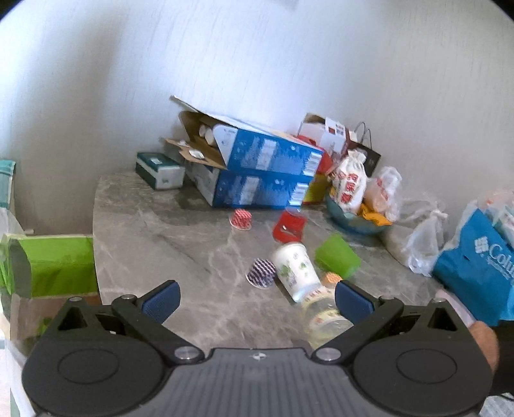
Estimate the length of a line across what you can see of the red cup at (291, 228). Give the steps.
True span: about 6.2 cm
Edges: (275, 224), (302, 231)
Span in pixels = sqrt((302 - 275)^2 + (231 - 224)^2) = 28 px
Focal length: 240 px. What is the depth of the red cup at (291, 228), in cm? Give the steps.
Distance from the camera = focal length * true span / span in pixels = 240 * 6.2 / 28 = 53.1 cm
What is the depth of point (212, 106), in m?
0.686
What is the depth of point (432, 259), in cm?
59.5
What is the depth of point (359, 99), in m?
1.025
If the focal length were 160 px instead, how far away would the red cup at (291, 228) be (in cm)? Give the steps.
Distance from the camera = focal length * true span / span in pixels = 160 * 6.2 / 28 = 35.4 cm
